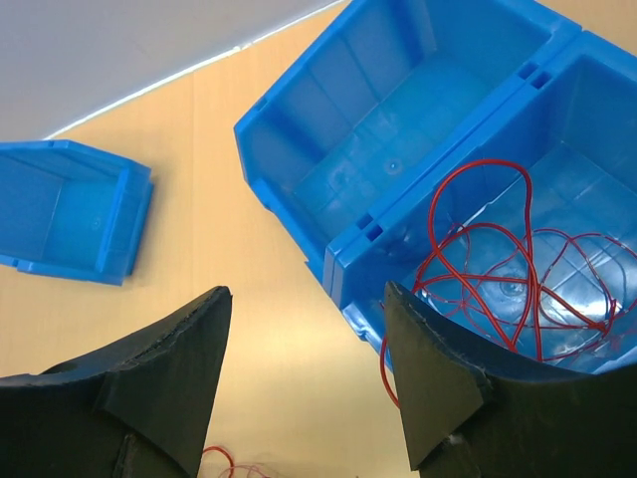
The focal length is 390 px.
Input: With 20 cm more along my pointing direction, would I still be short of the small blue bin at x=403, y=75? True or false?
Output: True.
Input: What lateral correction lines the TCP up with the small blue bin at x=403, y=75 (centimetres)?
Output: Right by 9.0 cm.
